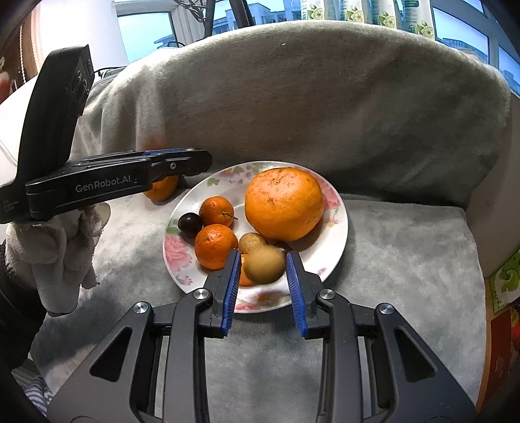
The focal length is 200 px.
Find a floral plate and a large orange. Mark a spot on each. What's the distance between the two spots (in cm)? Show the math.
Floral plate: at (322, 247), depth ≈ 16.1 cm
Large orange: at (284, 206), depth ≈ 15.3 cm
Difference in the image plane ≈ 4.8 cm
Depth difference = 16.1 - 15.3 = 0.8 cm
Total distance = sqrt(difference in the image plane^2 + depth difference^2) = sqrt(4.8^2 + 0.8^2) = 4.9 cm
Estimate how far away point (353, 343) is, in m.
0.048
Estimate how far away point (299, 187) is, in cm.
15.7
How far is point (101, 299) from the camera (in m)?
0.166
